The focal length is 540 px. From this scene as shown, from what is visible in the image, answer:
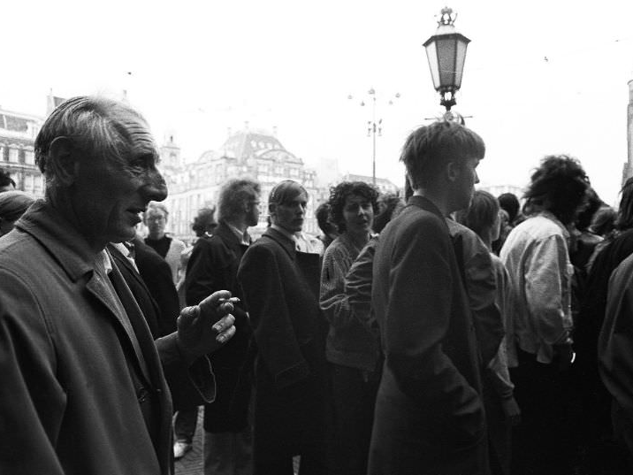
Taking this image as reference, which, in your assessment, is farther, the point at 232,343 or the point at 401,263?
the point at 232,343

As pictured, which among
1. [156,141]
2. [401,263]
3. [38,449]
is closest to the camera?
[38,449]

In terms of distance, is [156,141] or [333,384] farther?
[333,384]

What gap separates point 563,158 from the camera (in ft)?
11.3

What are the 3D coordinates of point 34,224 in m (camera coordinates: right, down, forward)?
(-0.67, -0.03, 1.31)

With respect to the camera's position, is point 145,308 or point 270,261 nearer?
point 145,308

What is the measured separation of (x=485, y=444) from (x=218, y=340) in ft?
3.80

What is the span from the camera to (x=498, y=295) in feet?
10.0

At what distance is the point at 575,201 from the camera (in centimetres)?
346

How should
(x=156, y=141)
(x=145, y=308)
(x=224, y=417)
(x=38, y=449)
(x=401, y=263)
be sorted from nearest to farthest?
(x=38, y=449) < (x=156, y=141) < (x=401, y=263) < (x=145, y=308) < (x=224, y=417)

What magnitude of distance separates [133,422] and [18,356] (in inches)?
14.4

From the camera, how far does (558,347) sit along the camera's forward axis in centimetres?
313

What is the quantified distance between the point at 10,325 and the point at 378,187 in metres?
3.65

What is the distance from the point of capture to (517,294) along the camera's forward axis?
3254mm

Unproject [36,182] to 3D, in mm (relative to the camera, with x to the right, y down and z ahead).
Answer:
(-1710, -335, 3367)

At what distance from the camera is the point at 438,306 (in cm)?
192

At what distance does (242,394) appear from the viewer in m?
3.78

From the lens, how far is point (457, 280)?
201 cm

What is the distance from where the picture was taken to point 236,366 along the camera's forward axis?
3704mm

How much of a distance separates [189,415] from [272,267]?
236 cm

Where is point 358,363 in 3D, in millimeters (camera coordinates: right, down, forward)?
(246, 733, 3175)

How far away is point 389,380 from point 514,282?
1475mm

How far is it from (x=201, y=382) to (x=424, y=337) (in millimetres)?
793
